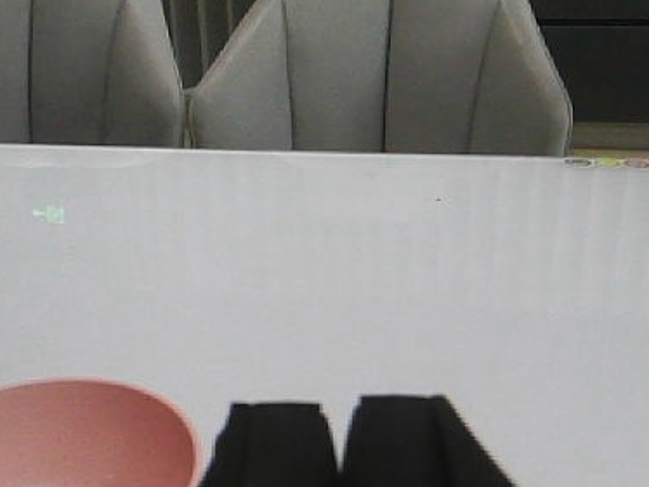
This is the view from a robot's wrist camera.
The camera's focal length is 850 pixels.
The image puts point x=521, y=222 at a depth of 27.3 in.
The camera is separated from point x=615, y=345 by 20.2 in.
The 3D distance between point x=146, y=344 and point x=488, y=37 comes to 27.8 in.
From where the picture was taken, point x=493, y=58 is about 41.7 in away.
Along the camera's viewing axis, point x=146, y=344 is 20.7 in out.
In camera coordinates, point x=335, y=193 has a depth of 30.1 in.
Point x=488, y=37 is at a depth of 42.1 in.
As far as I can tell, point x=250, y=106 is 43.2 in from the camera.
